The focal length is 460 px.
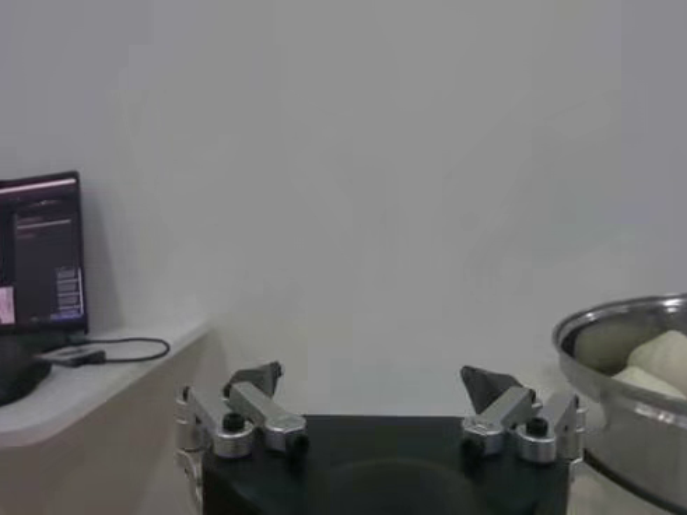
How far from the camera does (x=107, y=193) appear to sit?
2.454ft

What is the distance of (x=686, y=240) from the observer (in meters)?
0.611

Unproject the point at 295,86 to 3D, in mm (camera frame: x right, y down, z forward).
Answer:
(-70, -254, 684)

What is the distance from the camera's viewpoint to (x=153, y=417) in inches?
30.32

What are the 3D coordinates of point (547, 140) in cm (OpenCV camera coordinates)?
(28.4, -16.2, 63.2)

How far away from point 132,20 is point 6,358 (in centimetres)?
52.6

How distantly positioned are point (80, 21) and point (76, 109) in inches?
5.41

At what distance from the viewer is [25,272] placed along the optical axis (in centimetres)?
73.7

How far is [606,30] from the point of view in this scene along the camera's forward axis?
0.605 metres

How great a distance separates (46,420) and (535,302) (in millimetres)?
596

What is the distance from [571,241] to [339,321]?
0.354m

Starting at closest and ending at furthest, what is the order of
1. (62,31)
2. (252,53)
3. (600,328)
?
(600,328) → (252,53) → (62,31)

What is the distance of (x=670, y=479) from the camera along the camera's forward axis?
0.882ft

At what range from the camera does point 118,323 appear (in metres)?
0.759

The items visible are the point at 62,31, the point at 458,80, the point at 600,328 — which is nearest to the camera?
the point at 600,328

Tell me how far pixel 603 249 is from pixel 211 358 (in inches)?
24.02

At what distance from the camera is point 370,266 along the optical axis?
2.258 ft

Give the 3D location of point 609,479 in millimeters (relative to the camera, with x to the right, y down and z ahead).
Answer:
(185, 154, 313)

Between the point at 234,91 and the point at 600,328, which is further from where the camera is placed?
the point at 234,91

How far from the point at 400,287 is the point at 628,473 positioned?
414mm

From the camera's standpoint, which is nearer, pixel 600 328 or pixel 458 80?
pixel 600 328

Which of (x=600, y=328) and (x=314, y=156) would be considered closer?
(x=600, y=328)

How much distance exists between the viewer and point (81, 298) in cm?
72.2
